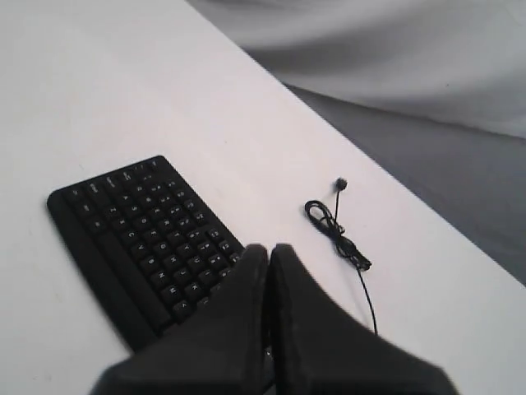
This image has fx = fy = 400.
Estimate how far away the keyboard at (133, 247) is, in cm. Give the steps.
Physical size ≈ 14.8 cm
Opposite edges: (85, 278), (205, 204)
Size in the image = sqrt((205 - 85)^2 + (278 - 204)^2) = 141 px
Distance from the camera = focal length * physical size / size in the image = 400 * 14.8 / 141 = 42.0 cm
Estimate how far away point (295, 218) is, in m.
0.53
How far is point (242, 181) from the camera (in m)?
0.55
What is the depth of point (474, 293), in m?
0.53
